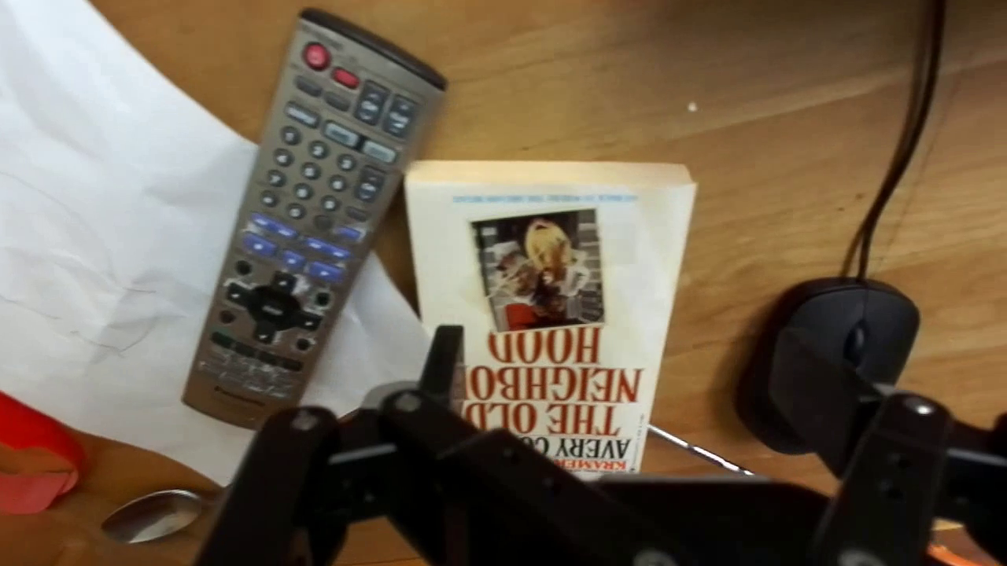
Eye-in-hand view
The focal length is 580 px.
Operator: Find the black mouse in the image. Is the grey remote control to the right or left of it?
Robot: left
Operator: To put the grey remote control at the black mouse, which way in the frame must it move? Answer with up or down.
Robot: down
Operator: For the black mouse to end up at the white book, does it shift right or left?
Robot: left
